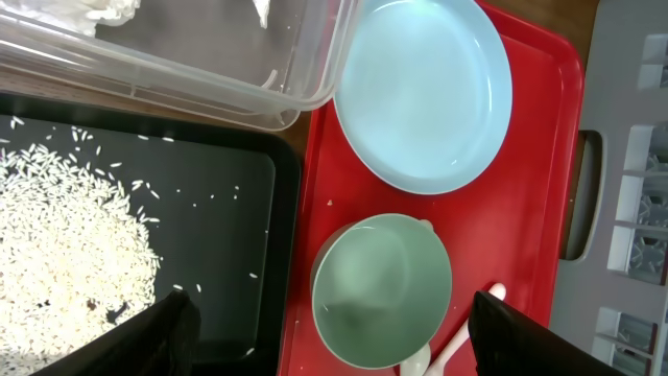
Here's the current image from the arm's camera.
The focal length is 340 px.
Query: Would you say the rice at <63, 251> is left or right of the gripper?
Result: left
Query: What advance is still needed to bring the fingertips level with the rice at <63, 251>, in cm?
Result: 10.8
